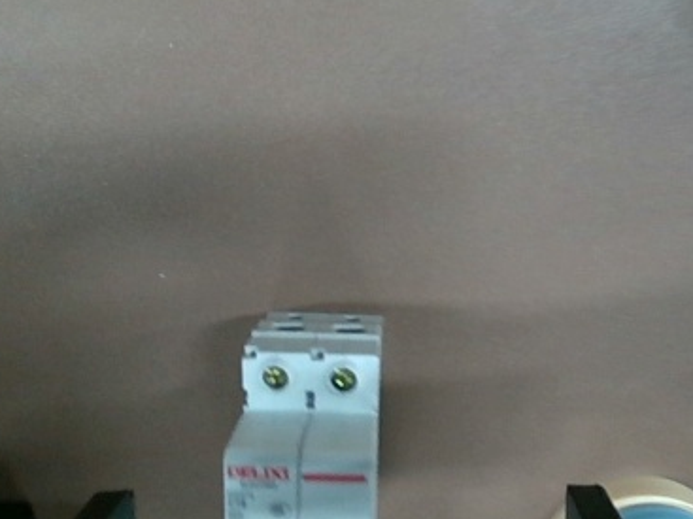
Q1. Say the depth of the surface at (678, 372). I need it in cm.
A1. 22.8 centimetres

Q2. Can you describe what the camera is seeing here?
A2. A white, two-section electrical module with red markings rests on a plain brownish-grey surface. Dark gripper tips show along the bottom edge, and part of a round item with a pale rim and a blue middle peeks in at the lower right. Most of the surface is empty, with soft shadows across it.

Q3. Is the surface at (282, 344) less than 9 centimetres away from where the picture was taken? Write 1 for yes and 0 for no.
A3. 0

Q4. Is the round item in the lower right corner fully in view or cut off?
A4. It is cut off by the edge of the photo, so only part of it shows.

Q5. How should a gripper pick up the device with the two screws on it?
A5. Grip it gently but firmly by its flat plastic sides, keeping clear of the screw openings.

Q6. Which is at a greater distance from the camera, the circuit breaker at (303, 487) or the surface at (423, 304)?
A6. the surface at (423, 304)

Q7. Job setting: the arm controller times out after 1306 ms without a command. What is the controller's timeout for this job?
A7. 1306 ms

